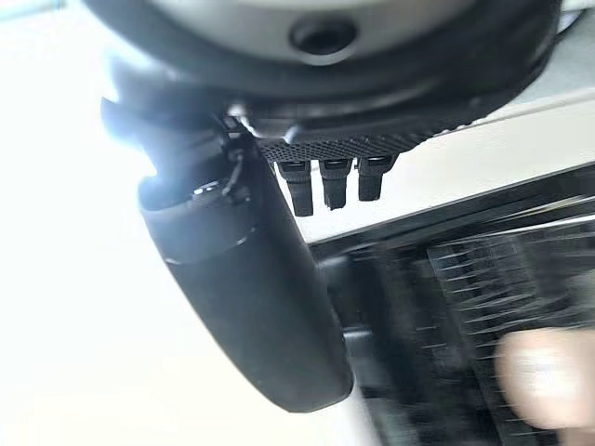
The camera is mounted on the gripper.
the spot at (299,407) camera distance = 9 cm
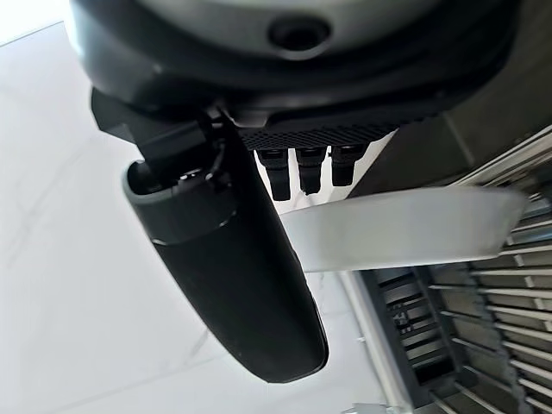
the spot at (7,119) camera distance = 56 cm
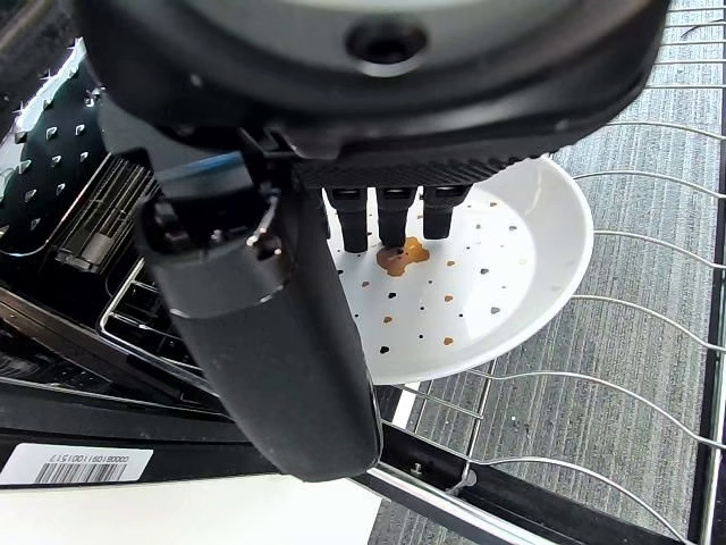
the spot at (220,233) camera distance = 5 cm
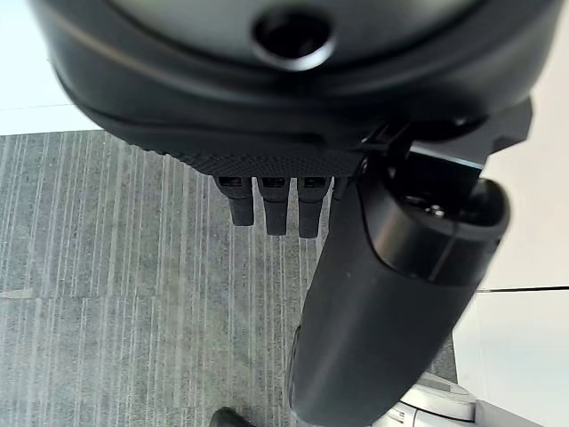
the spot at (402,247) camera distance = 5 cm
